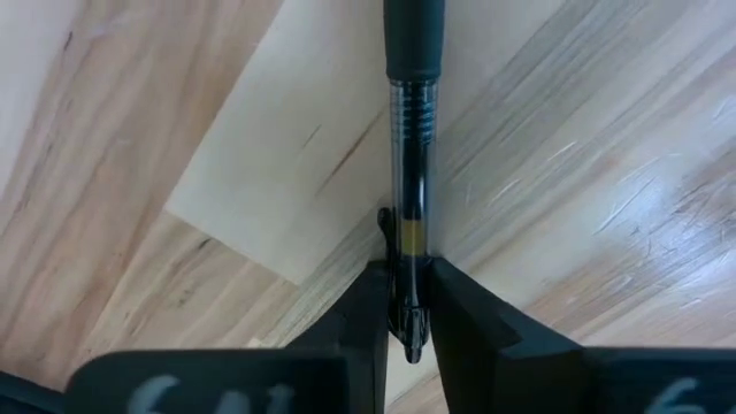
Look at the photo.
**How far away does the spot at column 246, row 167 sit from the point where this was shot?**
It's about 8.6 cm away.

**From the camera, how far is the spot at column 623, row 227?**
I'd say 9.0 cm.

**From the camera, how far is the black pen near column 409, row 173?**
8.0 cm.

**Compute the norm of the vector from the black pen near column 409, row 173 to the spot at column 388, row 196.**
Approximately 1.0 cm.

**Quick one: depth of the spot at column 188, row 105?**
7.9 cm, roughly.

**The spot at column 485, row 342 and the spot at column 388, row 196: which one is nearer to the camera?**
The spot at column 485, row 342 is in front.

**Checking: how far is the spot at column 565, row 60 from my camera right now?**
Around 7.2 cm.

